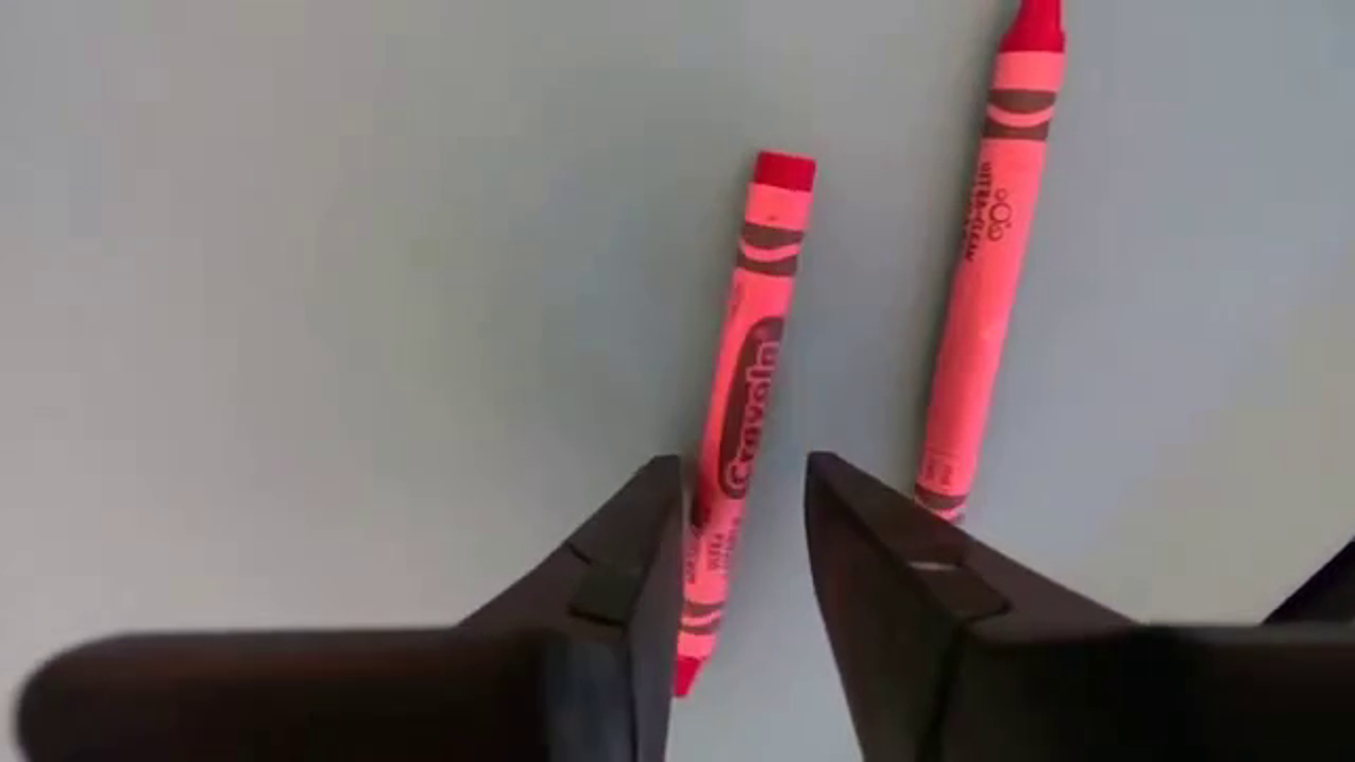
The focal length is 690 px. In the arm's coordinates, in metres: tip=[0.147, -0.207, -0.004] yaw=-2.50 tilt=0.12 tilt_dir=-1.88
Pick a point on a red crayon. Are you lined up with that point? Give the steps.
Red crayon: at (1027, 77)
Going straight down, the gripper lands at: (744, 498)
Offset right in the image ≈ 0.036 m
Offset up in the image ≈ 0.062 m
Image right, in the arm's axes = (cos(yaw), sin(yaw)) = (cos(-2.50), sin(-2.50)) = (-0.801, -0.598)
Image up, in the arm's axes = (-sin(yaw), cos(yaw)) = (0.598, -0.801)
Move = offset right × image right + offset up × image up = 0.036 × (-0.801, -0.598) + 0.062 × (0.598, -0.801) = (0.008, -0.071) m
New position = tip + move = (0.147, -0.207) + (0.008, -0.071) = (0.155, -0.278) m
Distance to move = √(0.008² + (-0.071)²) = 0.071 m
Lined up (within 0.02 m)? 0.071 ≥ 0.02, so no
